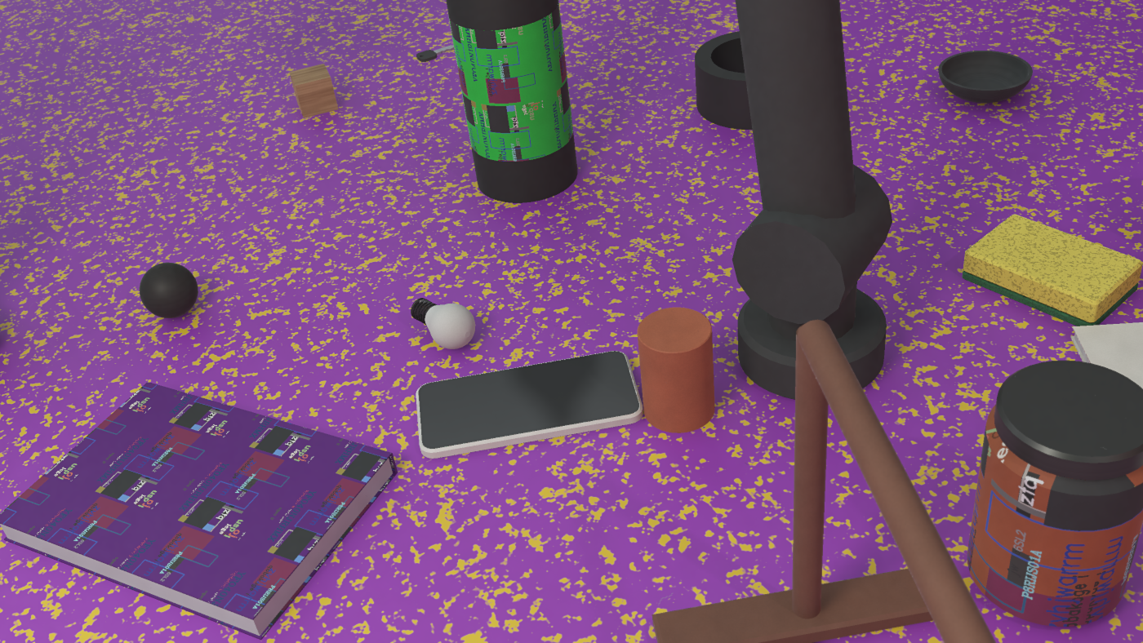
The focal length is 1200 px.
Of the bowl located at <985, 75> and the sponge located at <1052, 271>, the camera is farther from the bowl.
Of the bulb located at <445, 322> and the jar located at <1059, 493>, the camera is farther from the bulb.
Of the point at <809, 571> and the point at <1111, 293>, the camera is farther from the point at <1111, 293>.
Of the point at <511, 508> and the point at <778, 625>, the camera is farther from the point at <511, 508>.
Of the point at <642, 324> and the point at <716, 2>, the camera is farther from the point at <716, 2>.
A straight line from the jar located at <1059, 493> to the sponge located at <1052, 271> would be 11.9 inches long.
